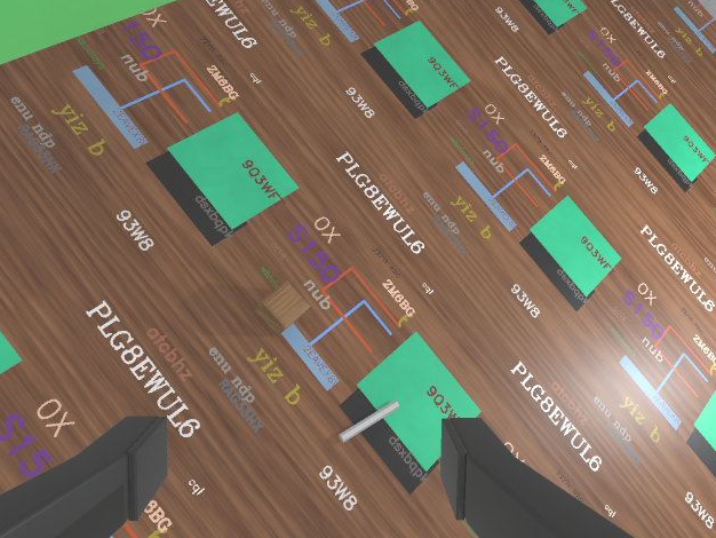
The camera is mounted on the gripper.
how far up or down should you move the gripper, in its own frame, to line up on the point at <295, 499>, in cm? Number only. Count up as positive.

-13.2

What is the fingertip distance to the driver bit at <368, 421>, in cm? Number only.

28.3

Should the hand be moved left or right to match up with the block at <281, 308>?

left

